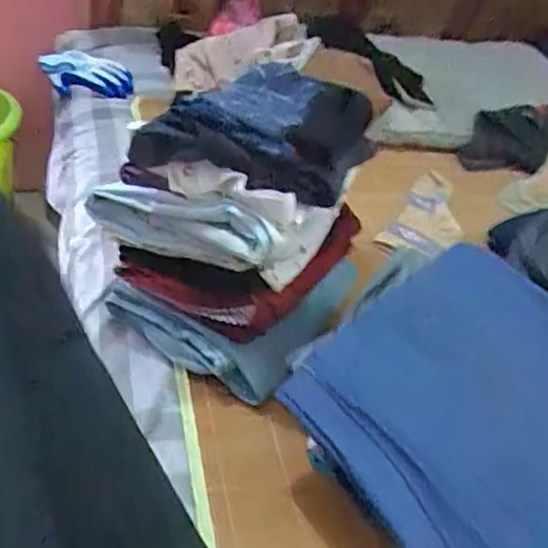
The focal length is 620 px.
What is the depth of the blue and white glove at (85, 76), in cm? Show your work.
Edge pixels: (42, 71), (132, 74)
Actual span: about 16.9 cm
Apparent span = sqrt((132 - 42)^2 + (74 - 71)^2) = 90 px
Distance = focal length * actual span / apparent span = 620 * 16.9 / 90 = 116.4 cm
